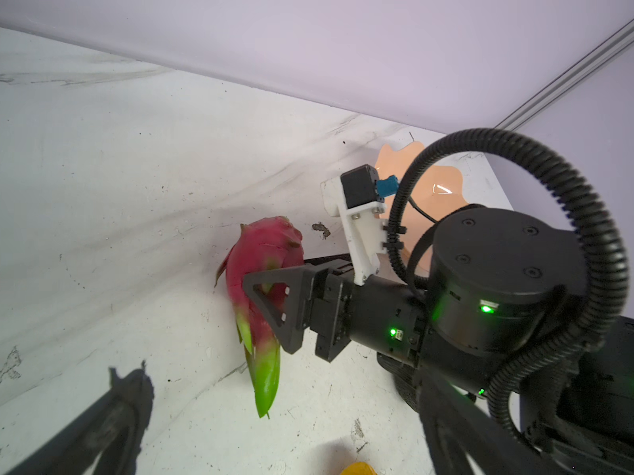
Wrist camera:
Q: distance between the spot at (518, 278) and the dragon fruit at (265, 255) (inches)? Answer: My estimate is 7.4 inches.
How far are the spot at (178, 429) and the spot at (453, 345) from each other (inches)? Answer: Just about 9.8 inches.
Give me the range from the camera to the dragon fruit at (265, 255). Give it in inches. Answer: Maybe 10.1 inches.
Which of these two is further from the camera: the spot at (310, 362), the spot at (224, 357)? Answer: The spot at (310, 362) is deeper.
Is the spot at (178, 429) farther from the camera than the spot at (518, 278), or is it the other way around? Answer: The spot at (178, 429) lies farther out.
